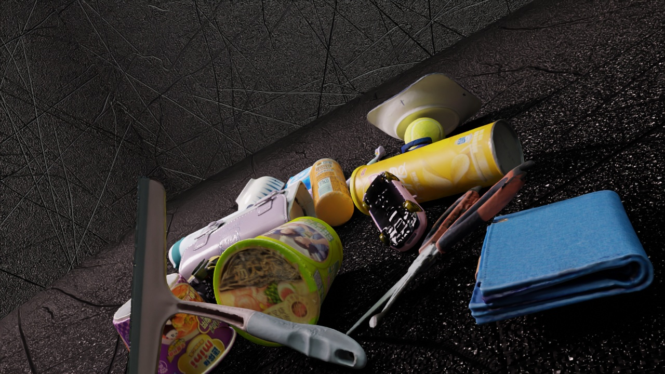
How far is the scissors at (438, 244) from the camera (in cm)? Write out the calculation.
Edges: (346, 333), (531, 161)
Physical size across the view ≈ 23.0 cm
Size in pixels = √((531 - 346)² + (333 - 161)²) = 253 px
Focal length ≈ 480 px
Depth = focal length · physical size / size in pixels = 480 · 23.0 / 253 = 43.6 cm
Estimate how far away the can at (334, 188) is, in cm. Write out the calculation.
Edges: (318, 159), (340, 225)
Physical size across the view ≈ 11.0 cm
Size in pixels = √((340 - 318)² + (225 - 159)²) = 70 px
Depth = focal length · physical size / size in pixels = 480 · 11.0 / 70 = 75.4 cm
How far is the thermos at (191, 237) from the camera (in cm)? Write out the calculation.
Edges: (174, 267), (251, 203)
Physical size across the view ≈ 19.9 cm
Size in pixels = √((251 - 174)² + (267 - 203)²) = 100 px
Depth = focal length · physical size / size in pixels = 480 · 19.9 / 100 = 95.5 cm
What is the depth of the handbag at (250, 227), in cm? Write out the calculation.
Edges: (171, 263), (311, 195)
Physical size across the view ≈ 23.9 cm
Size in pixels = √((311 - 171)² + (263 - 195)²) = 156 px
Depth = focal length · physical size / size in pixels = 480 · 23.9 / 156 = 73.5 cm
